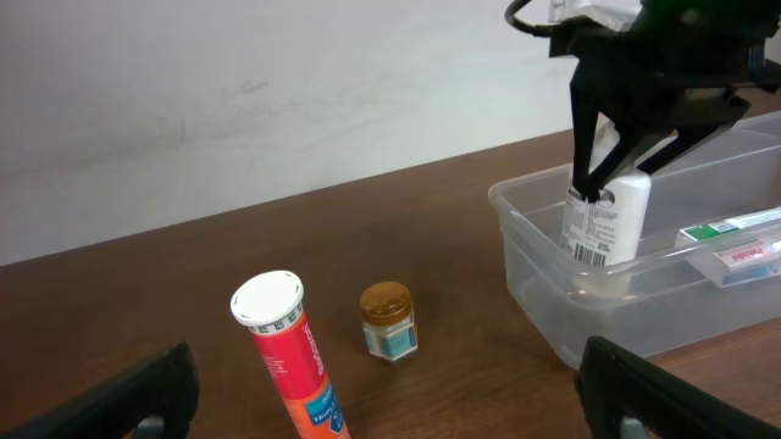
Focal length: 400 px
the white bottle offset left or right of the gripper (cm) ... 14.1 right
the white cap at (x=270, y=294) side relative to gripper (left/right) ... left
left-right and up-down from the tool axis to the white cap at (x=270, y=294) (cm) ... 5.4 left; 3.6 down
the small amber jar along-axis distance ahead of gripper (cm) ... 16.8
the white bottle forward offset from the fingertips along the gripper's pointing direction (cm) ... 16.4
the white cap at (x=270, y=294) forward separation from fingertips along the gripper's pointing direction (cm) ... 7.4
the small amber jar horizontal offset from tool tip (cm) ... 0.4 left
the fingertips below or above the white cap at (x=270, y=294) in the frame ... below
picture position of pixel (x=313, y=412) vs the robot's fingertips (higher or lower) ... lower
